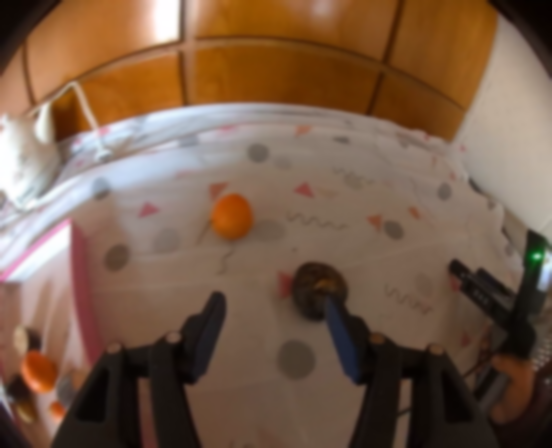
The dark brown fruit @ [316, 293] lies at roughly 15.2 cm from the camera.
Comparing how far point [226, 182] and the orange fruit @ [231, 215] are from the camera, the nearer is the orange fruit @ [231, 215].
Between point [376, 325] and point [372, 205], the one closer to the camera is point [376, 325].
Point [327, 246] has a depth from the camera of 20.4 cm.
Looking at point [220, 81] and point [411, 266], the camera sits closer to point [411, 266].
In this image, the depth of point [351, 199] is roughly 25.1 cm.
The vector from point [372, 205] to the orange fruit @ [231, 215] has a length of 18.0 cm.
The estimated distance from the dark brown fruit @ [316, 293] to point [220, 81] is 37.3 cm.
